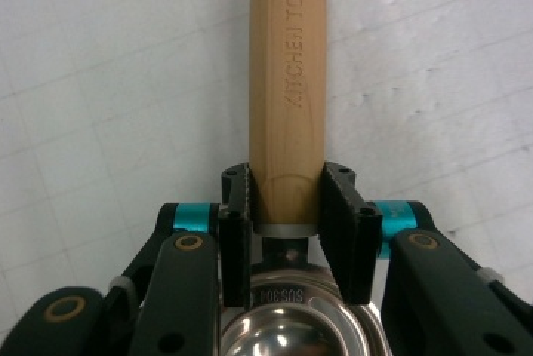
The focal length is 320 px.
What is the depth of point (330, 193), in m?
0.079
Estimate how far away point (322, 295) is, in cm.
8.1
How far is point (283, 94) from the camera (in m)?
0.084
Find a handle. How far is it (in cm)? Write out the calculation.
Pixel: (289, 97)
Endpoints: (249, 116), (324, 116)
Size in pixels = 324 − 249 = 75 px
True size ≈ 2.0 cm
Distance from the camera = focal length × true size / size in pixels = 320 × 2.0 / 75 = 8.5 cm
